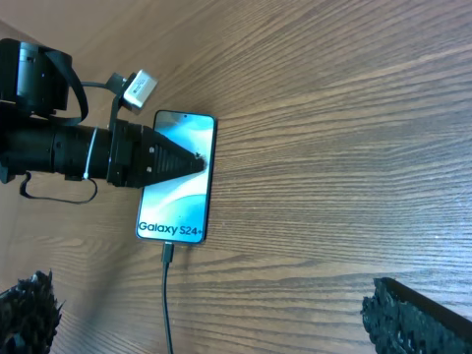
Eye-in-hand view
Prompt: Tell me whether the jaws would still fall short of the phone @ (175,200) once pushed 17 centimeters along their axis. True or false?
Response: True.

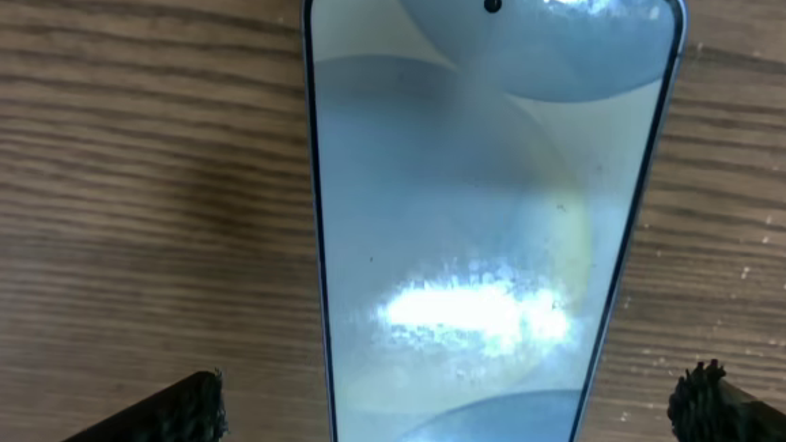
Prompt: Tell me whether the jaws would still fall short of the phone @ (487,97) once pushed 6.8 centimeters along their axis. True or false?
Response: False.

